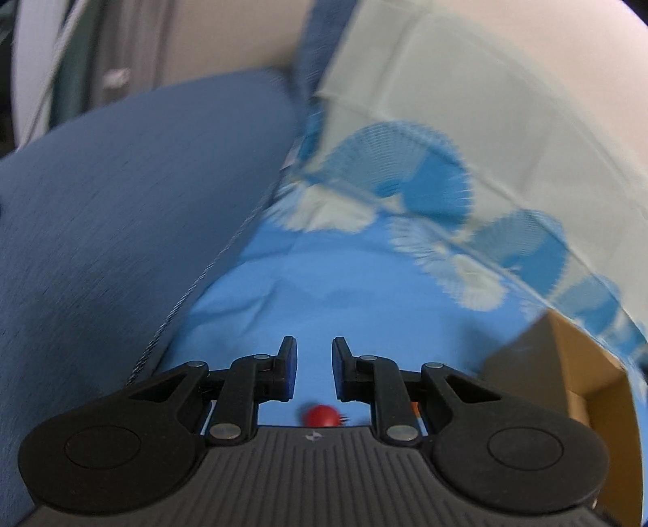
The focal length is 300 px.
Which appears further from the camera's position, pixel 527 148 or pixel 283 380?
pixel 527 148

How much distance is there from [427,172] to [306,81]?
0.25 meters

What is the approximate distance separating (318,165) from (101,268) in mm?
407

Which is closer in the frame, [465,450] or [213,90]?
[465,450]

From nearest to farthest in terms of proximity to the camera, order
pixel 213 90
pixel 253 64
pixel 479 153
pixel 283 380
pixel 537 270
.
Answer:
pixel 283 380 → pixel 213 90 → pixel 479 153 → pixel 537 270 → pixel 253 64

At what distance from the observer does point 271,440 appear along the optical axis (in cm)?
5.8

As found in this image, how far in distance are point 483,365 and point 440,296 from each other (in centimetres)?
12.6

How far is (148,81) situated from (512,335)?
986 millimetres

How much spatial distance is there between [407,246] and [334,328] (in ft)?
0.77

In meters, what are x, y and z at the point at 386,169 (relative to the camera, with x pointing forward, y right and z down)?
(0.476, 0.117, -0.170)

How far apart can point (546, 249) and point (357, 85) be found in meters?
0.48

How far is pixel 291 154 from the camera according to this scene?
0.44 m

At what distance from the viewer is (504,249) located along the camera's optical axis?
50.4cm

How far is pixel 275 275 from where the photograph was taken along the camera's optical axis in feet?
1.18

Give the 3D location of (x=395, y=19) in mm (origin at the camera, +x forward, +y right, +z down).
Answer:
(348, 128, -406)

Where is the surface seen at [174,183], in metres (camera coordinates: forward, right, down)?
(0.203, -0.106, -0.066)

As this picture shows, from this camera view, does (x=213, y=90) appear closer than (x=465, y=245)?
Yes

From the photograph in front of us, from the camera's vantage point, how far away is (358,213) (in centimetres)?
50.9

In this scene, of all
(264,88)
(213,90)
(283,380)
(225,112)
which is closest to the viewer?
(283,380)

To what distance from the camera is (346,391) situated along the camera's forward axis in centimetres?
10.0

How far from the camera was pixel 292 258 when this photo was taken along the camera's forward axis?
38.5 centimetres

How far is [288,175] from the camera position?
0.50 meters

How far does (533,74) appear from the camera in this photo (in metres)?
0.34
